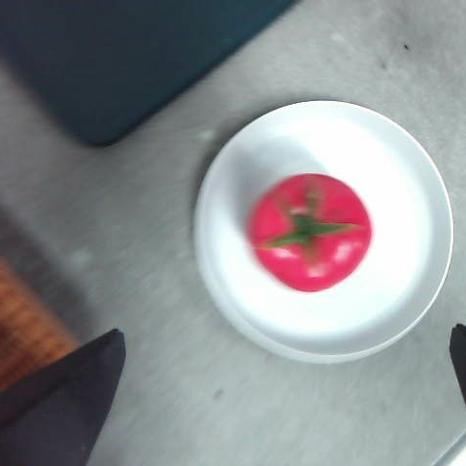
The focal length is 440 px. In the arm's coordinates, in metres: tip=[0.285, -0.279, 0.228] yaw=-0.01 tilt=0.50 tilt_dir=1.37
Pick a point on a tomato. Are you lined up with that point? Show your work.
Tomato: at (309, 225)
Where the gripper would land: (265, 311)
Offset right in the picture ≈ 0.026 m
Offset up in the picture ≈ 0.055 m
Picture right, in the arm's axes = (cos(yaw), sin(yaw)) = (cos(-0.01), sin(-0.01)) = (1.000, -0.010)
Picture up, in the arm's axes = (-sin(yaw), cos(yaw)) = (0.010, 1.000)
Move = offset right × picture right + offset up × picture up = 0.026 × (1.000, -0.010) + 0.055 × (0.010, 1.000) = (0.027, 0.055) m
Target = tip + move = (0.285, -0.279) + (0.027, 0.055) = (0.312, -0.224) m
Length of the move = √(0.027² + 0.055²) = 0.061 m
Lined up (within 0.02 m)? 0.061 ≥ 0.02, so no
